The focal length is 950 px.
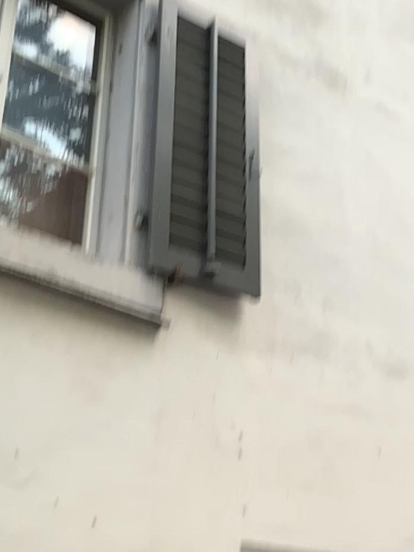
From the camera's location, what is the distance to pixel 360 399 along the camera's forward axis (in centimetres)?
434

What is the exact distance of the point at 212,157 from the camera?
4139 mm

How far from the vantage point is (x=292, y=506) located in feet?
12.6

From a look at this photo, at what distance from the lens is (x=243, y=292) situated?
13.2 feet

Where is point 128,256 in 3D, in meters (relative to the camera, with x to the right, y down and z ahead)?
(-0.31, -0.08, 3.73)

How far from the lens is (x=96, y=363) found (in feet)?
11.3

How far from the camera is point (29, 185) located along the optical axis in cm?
388

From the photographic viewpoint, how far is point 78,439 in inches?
130

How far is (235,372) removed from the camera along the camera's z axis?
389cm

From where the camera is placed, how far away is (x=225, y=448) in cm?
373

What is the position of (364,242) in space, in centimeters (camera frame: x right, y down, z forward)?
(80, -17, 478)

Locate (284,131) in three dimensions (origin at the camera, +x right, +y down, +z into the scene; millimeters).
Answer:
(375, -704, 4612)
